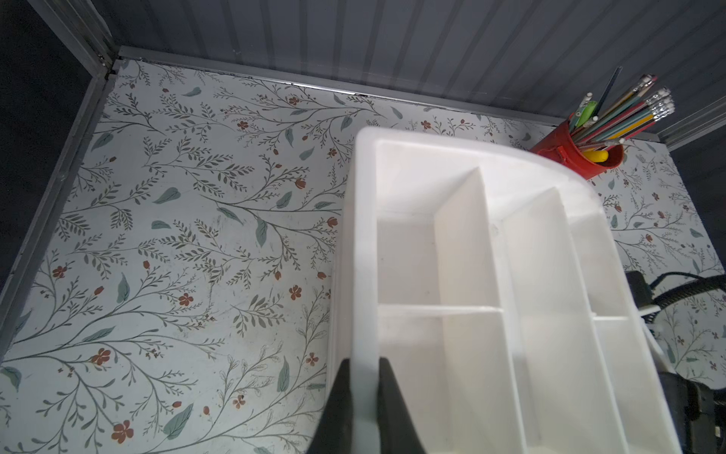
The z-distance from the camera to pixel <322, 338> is 12.7 inches.
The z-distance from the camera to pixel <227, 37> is 16.4 inches.
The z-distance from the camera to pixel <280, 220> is 14.2 inches.
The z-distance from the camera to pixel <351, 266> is 3.8 inches.
